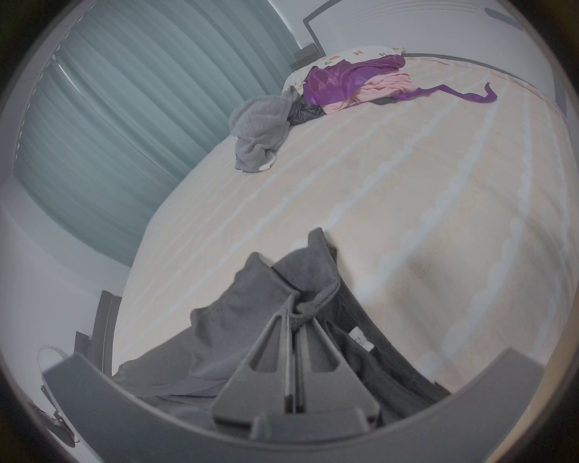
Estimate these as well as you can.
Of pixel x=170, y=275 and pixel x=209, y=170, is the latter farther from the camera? yes
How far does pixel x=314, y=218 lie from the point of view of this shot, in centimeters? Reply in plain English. 18.2 cm from the camera.
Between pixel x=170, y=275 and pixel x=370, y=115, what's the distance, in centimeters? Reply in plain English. Close to 55.0 cm.
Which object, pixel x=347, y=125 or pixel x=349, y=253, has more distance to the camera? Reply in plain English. Probably pixel x=347, y=125.
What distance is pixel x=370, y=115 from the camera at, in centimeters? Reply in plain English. I'd say 23.8 cm.
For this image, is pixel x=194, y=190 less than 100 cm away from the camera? yes
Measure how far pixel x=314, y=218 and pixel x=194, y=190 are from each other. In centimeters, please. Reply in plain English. Around 58.4 cm, point to point.
